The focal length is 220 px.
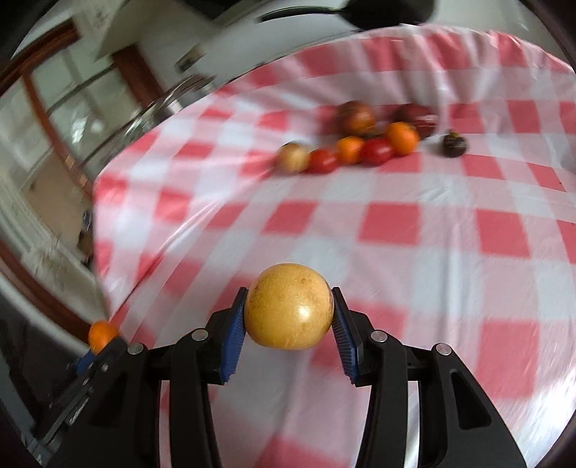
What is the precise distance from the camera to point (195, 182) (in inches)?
12.58

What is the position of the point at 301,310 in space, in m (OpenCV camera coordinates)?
(0.005, 0.030, 0.090)

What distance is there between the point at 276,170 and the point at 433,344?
1.076ft

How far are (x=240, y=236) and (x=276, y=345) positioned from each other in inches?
7.48

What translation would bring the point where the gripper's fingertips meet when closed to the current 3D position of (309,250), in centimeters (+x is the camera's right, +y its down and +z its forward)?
(1.8, -2.6, 7.9)

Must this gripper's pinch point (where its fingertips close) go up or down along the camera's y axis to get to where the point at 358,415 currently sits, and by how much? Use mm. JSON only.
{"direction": "down", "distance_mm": 70}

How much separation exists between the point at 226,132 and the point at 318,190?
0.679 feet

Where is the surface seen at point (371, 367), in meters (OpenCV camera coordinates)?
(0.028, 0.044, 0.063)

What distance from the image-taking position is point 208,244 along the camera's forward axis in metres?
0.28

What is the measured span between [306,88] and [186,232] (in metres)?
0.31

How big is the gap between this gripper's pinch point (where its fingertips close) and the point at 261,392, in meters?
0.08

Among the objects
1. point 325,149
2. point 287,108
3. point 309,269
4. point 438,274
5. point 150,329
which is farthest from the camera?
point 287,108

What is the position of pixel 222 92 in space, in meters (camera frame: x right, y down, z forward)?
(-0.142, -0.310, 0.380)

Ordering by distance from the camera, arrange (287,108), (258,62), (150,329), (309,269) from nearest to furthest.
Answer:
(309,269) → (150,329) → (287,108) → (258,62)

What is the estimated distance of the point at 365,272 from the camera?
167 millimetres

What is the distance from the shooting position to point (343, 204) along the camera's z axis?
0.23 meters

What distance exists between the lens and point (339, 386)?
0.381 feet

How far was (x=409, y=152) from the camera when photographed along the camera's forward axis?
23.9 cm

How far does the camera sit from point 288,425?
107 millimetres

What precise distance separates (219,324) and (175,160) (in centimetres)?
30.4

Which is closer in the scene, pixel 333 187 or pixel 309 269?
pixel 309 269

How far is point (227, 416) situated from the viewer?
12.2 cm

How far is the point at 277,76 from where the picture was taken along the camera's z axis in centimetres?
31.1

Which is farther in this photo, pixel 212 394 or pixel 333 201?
pixel 333 201

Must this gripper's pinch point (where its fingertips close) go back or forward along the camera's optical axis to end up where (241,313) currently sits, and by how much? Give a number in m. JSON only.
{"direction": "back", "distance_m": 0.033}

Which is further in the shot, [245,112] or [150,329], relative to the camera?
[245,112]

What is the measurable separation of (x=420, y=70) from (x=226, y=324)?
353mm
